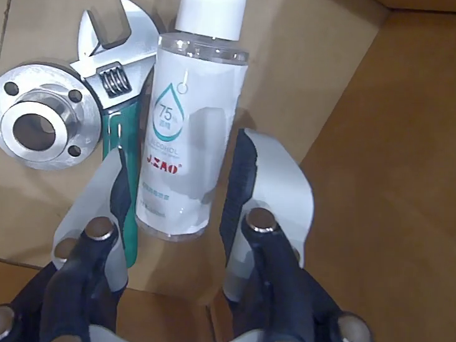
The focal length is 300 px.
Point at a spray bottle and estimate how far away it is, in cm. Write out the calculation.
Location: (189, 113)
Opposite edges: (156, 63), (244, 77)
Apparent span = sqrt((244 - 156)^2 + (77 - 63)^2) = 89 px
Physical span ≈ 3.7 cm
Depth = focal length * physical span / apparent span = 300 * 3.7 / 89 = 12.5 cm
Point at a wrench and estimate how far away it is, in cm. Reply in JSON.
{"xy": [110, 79], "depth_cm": 14.6}
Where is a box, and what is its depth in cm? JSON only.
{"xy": [451, 118], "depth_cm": 10.7}
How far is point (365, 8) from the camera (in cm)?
14.7
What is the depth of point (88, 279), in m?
0.075
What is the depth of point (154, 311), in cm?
20.7
